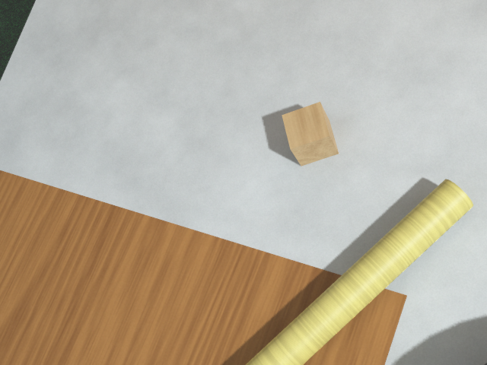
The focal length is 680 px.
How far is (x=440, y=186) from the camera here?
0.44 metres

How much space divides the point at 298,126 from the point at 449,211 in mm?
122

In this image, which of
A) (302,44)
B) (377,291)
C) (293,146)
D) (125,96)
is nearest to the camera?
(377,291)

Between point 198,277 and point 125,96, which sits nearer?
point 198,277

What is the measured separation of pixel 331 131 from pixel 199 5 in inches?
7.51

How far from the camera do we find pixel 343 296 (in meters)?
0.43

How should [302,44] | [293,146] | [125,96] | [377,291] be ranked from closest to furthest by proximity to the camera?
[377,291] < [293,146] < [302,44] < [125,96]

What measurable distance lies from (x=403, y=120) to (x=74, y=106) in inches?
11.53

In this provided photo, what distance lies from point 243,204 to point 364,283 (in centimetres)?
12.1

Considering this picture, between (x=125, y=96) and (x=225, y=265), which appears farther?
(x=125, y=96)

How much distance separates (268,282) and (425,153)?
0.470ft

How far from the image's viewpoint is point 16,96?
640mm

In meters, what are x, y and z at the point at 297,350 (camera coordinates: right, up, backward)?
(0.034, -0.106, -0.428)

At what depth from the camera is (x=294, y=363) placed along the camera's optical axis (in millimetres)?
430

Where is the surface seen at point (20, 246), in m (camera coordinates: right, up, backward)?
(-0.186, -0.054, -0.566)

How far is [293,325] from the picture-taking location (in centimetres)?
43.5

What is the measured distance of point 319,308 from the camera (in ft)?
1.42

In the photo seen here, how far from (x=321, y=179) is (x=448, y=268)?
0.11 metres

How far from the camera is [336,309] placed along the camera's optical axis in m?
0.43

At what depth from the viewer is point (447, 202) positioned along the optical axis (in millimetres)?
431

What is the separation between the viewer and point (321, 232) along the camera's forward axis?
48.0cm

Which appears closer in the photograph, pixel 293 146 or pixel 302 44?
pixel 293 146

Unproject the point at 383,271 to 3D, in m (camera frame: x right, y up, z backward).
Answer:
(0.088, -0.056, -0.429)
